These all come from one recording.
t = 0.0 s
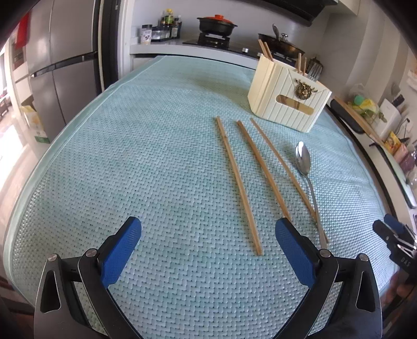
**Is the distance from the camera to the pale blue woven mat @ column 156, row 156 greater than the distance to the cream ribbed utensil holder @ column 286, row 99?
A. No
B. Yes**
A

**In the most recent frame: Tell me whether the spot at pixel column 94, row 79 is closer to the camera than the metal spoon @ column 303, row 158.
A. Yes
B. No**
B

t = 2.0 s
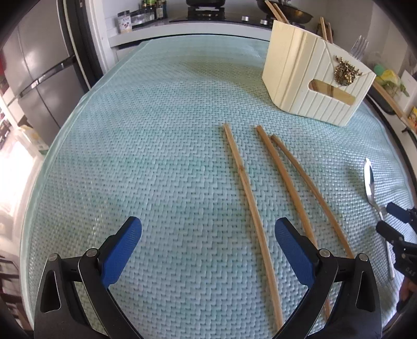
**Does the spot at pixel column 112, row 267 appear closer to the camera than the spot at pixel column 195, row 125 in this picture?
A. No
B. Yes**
B

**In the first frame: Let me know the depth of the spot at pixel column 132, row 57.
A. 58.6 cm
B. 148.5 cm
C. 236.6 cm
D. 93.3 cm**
A

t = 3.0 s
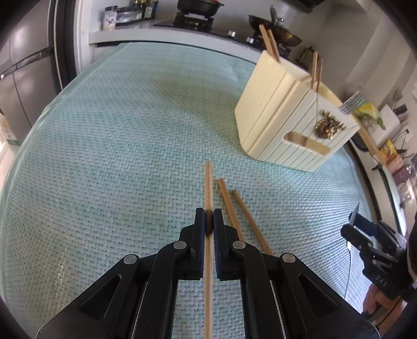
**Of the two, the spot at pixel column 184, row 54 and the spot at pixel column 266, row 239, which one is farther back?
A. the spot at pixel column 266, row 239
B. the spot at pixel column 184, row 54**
B

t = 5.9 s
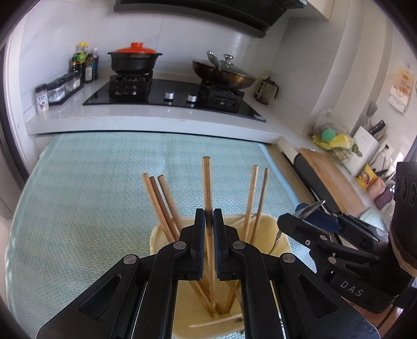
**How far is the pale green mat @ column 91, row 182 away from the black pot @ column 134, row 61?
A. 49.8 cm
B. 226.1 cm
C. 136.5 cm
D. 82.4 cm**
A

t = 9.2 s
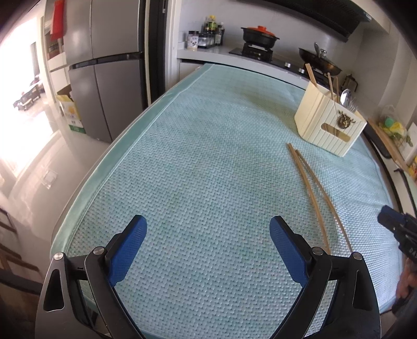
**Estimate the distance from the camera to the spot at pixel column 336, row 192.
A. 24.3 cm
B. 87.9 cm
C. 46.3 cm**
A

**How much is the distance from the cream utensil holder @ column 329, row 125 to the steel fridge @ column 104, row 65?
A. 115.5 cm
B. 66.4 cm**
A

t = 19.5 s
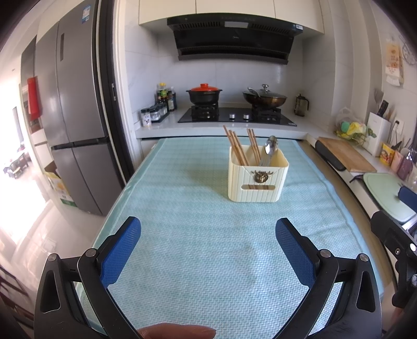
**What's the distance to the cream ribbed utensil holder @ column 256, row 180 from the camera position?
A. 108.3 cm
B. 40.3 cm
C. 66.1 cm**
B

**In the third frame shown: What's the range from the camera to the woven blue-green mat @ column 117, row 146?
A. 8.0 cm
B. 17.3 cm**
B

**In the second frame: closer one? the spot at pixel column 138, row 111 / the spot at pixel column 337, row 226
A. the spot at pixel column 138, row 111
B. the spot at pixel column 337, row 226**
B

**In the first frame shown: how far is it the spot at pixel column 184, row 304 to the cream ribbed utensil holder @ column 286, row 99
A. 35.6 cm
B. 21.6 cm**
A

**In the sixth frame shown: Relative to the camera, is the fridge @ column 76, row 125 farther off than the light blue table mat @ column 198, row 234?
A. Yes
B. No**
A

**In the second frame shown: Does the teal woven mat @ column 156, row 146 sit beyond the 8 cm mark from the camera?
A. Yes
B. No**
A

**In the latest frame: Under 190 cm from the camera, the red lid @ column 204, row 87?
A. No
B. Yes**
B

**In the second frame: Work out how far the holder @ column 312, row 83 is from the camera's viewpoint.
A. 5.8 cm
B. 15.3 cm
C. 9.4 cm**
B

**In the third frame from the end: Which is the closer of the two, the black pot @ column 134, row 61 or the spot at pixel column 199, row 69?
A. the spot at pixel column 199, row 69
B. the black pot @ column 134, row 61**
B

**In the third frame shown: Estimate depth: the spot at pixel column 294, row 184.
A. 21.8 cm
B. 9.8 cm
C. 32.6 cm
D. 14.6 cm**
A

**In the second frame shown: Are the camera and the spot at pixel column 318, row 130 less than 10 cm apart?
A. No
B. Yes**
A

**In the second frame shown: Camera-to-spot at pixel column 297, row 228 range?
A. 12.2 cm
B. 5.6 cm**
A

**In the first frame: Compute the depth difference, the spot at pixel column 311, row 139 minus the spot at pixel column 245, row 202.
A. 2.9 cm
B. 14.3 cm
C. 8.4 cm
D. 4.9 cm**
B

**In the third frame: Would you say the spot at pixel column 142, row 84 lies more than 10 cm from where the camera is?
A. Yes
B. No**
A

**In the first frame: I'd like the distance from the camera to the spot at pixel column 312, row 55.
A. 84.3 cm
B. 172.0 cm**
A

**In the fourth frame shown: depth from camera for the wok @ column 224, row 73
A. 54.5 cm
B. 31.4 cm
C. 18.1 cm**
A

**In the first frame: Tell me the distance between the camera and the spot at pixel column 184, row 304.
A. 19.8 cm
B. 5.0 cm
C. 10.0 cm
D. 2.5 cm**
C

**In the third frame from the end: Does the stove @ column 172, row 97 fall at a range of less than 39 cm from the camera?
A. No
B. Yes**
A

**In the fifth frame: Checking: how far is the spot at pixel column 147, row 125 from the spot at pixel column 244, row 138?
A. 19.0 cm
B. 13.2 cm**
A

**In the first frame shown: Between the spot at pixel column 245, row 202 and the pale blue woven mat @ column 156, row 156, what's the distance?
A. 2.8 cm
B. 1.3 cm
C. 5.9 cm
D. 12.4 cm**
D

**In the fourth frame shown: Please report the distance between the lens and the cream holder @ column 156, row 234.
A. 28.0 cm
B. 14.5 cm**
B

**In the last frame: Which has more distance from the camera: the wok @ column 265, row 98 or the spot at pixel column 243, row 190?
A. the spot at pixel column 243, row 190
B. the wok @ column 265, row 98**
B

